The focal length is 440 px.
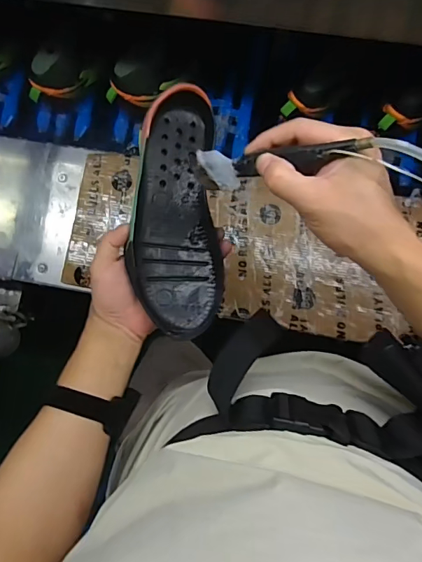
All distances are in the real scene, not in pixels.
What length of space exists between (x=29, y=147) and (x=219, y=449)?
572mm

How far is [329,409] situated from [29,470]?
26.2cm

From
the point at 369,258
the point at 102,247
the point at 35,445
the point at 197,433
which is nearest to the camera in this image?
the point at 369,258

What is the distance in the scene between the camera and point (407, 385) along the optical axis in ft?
1.196

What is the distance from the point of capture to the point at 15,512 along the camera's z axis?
14.75 inches

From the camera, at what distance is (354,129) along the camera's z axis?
1.030 feet

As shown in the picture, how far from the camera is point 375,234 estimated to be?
31.7 cm

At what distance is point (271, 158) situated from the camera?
1.075ft

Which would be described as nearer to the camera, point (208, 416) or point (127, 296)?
point (208, 416)

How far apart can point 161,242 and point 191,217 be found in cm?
4.3

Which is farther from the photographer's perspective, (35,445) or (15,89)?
(15,89)

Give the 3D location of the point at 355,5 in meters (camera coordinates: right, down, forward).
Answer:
(0.224, -0.429, 0.670)

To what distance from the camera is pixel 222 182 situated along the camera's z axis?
0.377 m

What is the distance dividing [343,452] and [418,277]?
0.131 metres

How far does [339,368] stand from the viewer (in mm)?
465

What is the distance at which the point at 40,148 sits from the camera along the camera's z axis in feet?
2.242

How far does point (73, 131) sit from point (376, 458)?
0.639 meters

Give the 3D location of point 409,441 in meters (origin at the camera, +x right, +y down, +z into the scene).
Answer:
(0.147, 0.118, 0.363)

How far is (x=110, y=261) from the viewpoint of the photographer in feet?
1.498

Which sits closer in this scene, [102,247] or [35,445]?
[35,445]

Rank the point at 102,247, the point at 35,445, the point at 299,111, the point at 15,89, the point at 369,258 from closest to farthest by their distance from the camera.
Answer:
the point at 369,258 → the point at 35,445 → the point at 102,247 → the point at 299,111 → the point at 15,89

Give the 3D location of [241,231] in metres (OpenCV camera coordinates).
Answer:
(0.046, -0.079, 0.689)

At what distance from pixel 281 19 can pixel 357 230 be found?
0.540 m
